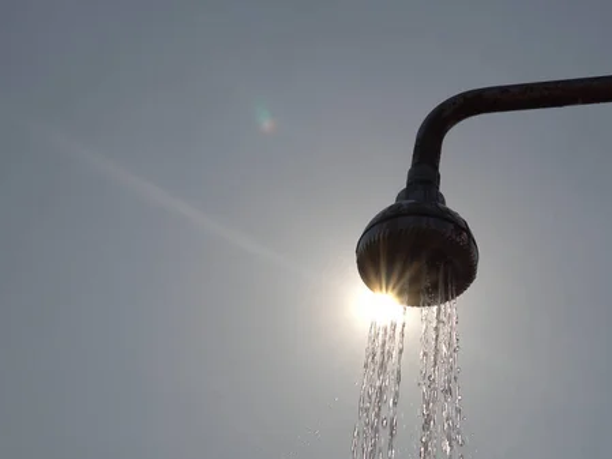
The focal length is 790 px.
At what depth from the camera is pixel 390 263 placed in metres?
3.40

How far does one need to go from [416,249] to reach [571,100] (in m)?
0.87

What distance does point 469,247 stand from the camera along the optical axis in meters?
3.37

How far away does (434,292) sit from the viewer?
3.55m

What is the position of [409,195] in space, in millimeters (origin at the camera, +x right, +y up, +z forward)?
(463, 152, 3490)

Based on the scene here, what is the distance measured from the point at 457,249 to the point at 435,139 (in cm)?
53

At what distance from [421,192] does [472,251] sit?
34 cm

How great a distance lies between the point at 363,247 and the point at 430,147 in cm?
55

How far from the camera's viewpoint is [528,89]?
318 cm

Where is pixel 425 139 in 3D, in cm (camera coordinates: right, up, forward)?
(54, 40, 351)

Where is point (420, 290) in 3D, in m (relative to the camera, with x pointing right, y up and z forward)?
(0.52, -0.28, 3.53)

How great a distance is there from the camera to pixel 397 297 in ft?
11.8

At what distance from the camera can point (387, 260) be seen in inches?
133

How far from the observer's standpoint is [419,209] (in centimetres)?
334

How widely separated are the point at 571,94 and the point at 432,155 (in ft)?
2.29

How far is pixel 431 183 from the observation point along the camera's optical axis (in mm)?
3547

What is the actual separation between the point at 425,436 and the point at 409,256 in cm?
188

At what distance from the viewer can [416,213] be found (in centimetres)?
333
